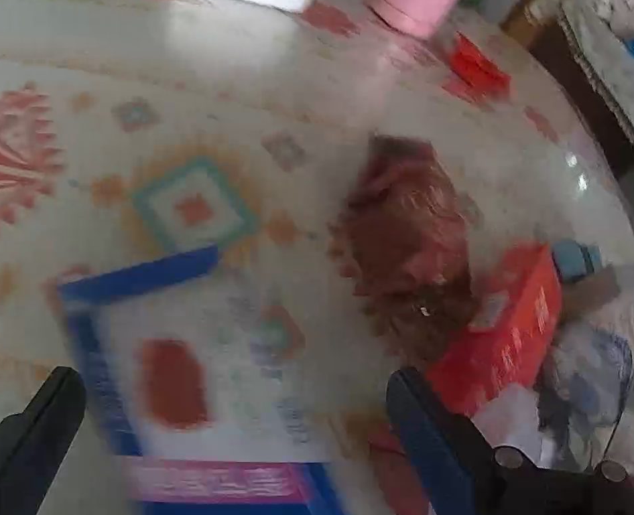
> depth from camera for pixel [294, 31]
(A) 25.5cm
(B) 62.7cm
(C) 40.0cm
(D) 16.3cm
A
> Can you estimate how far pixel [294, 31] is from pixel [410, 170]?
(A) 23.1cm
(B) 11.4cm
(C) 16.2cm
C
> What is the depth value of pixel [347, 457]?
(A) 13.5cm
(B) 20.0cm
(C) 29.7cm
A
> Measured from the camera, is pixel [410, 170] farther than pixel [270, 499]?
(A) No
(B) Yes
B
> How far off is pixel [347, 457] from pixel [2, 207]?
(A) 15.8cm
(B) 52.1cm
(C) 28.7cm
A
